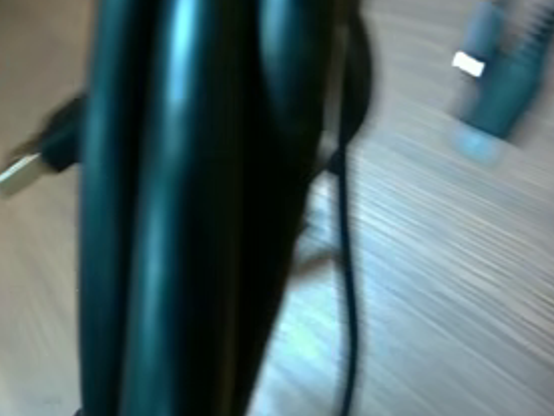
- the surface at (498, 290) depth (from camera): 314 mm
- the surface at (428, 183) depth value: 360 mm
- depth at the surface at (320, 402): 306 mm
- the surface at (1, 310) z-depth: 403 mm
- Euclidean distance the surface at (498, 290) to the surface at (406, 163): 88 mm
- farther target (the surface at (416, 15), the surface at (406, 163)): the surface at (416, 15)
